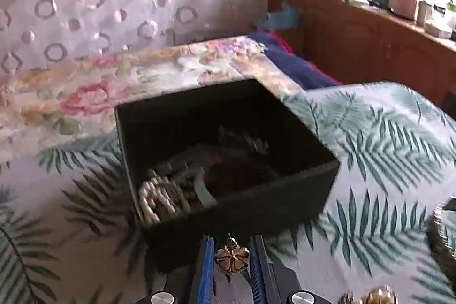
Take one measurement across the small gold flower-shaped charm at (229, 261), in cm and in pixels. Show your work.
Actual size: about 1.4 cm
Opposite edges: (223, 270), (242, 246)
Apparent size = sqrt((242 - 223)^2 + (270 - 246)^2) = 31 px
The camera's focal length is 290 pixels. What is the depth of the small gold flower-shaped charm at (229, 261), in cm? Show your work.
Depth = focal length * actual size / apparent size = 290 * 1.4 / 31 = 13.1 cm
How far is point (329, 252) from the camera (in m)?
0.190
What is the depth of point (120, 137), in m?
0.185
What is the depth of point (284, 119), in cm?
22.2
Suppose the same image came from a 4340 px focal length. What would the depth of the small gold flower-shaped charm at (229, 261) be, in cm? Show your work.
Depth = focal length * actual size / apparent size = 4340 * 1.4 / 31 = 196.0 cm
